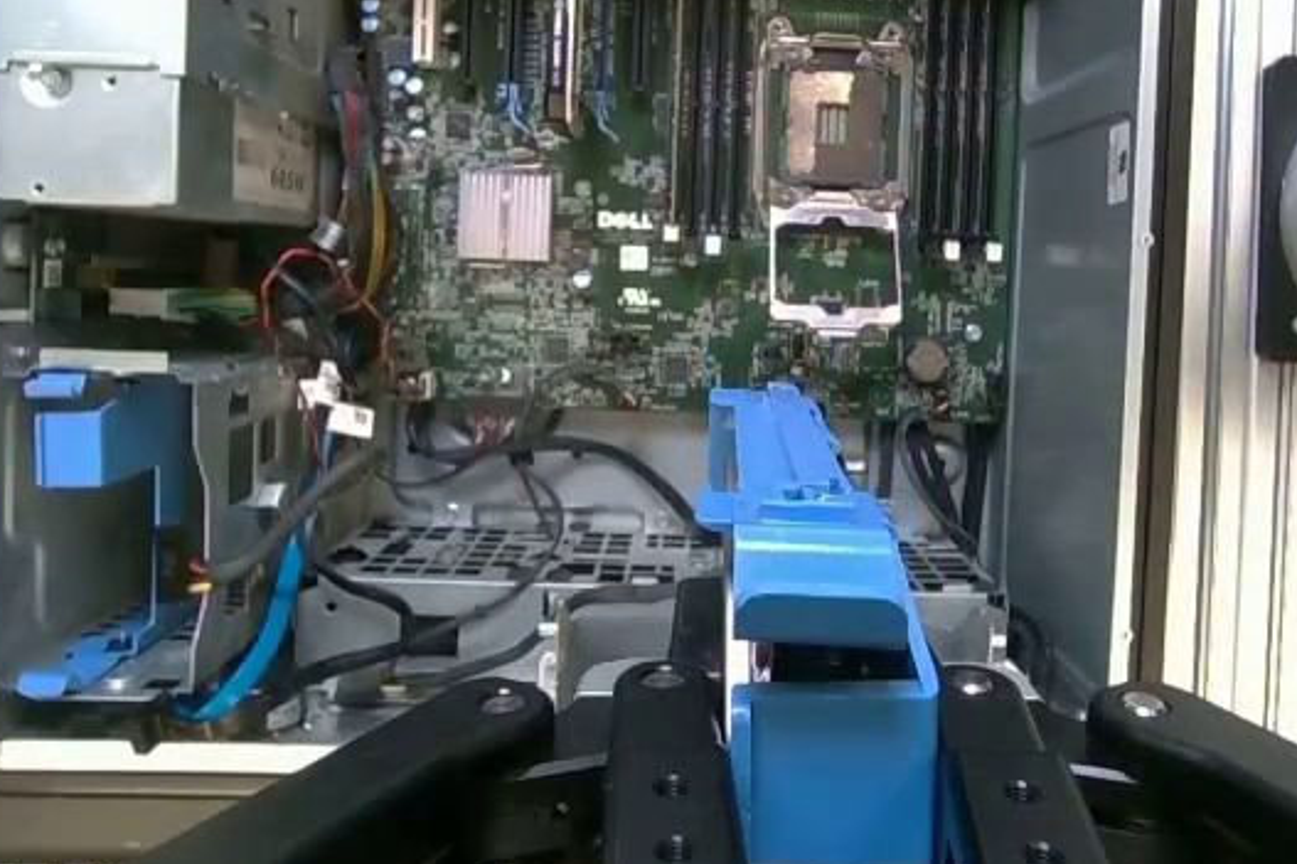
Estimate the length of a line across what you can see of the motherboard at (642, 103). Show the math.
True size ~ 30.9 cm
Endpoints: (386, 95), (1015, 115)
Apparent size = sqrt((1015 - 386)**2 + (115 - 95)**2) = 629 px
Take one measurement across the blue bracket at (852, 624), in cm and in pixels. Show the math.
True size ~ 1.9 cm
Endpoints: (747, 639), (915, 616)
Apparent size = sqrt((915 - 747)**2 + (639 - 616)**2) = 170 px
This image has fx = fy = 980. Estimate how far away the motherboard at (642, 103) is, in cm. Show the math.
Depth = focal length * true size / apparent size = 980 * 30.9 / 629 = 48.1 cm
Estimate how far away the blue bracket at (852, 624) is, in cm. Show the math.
Depth = focal length * true size / apparent size = 980 * 1.9 / 170 = 11.0 cm
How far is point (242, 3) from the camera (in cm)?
36.7
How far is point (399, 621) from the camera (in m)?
0.405
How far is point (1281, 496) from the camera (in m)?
0.529
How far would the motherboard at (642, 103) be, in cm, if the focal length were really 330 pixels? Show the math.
Depth = focal length * true size / apparent size = 330 * 30.9 / 629 = 16.2 cm
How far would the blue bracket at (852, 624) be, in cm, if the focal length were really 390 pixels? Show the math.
Depth = focal length * true size / apparent size = 390 * 1.9 / 170 = 4.4 cm
